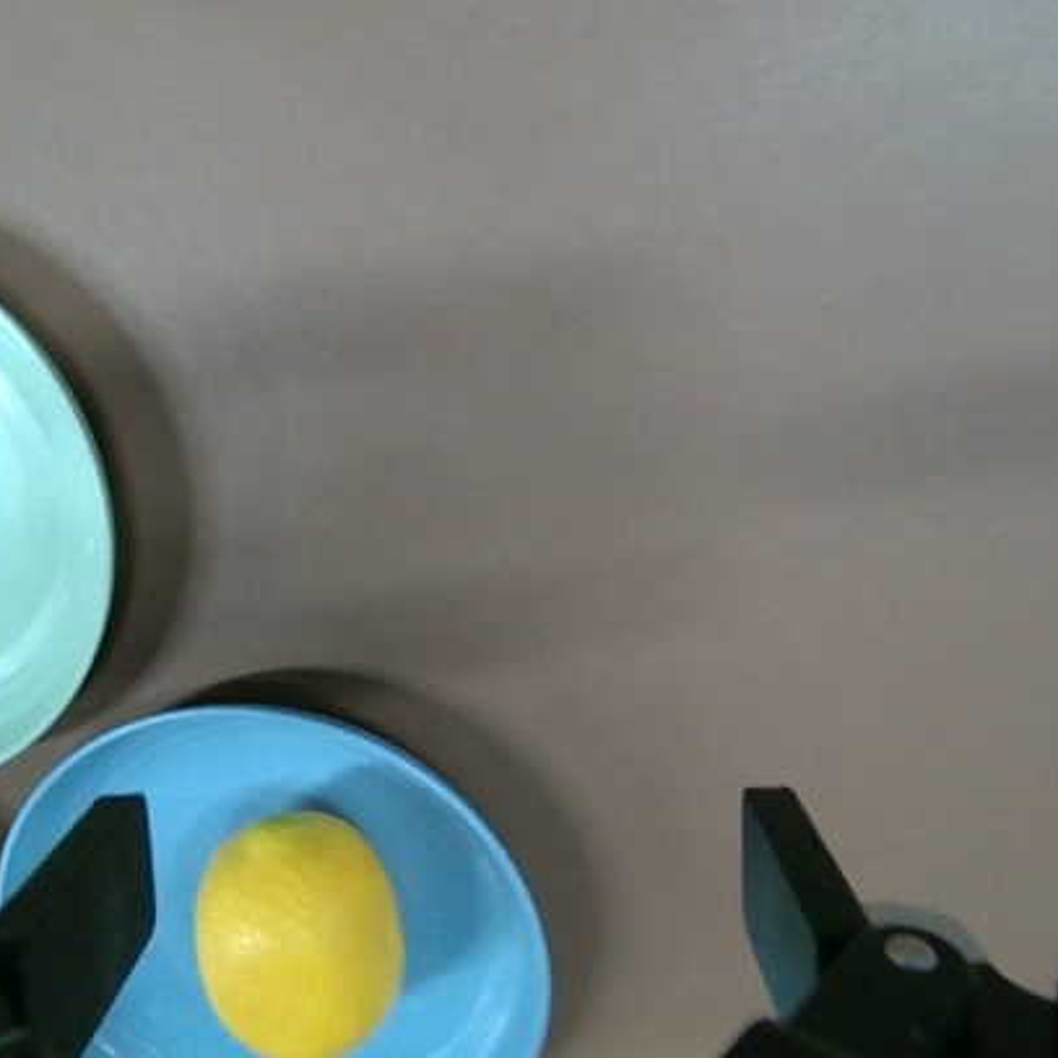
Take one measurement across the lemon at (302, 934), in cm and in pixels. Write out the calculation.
Actual size: about 6.5 cm
Edge pixels: (196, 934), (401, 934)
Size in the image = 401 - 196 = 205 px
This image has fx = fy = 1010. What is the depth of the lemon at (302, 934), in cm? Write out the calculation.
Distance = focal length * actual size / size in the image = 1010 * 6.5 / 205 = 32.0 cm
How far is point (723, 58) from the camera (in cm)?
27.9
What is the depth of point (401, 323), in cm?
30.8
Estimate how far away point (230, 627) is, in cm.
34.0
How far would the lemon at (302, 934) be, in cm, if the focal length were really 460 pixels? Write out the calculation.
Distance = focal length * actual size / size in the image = 460 * 6.5 / 205 = 14.6 cm
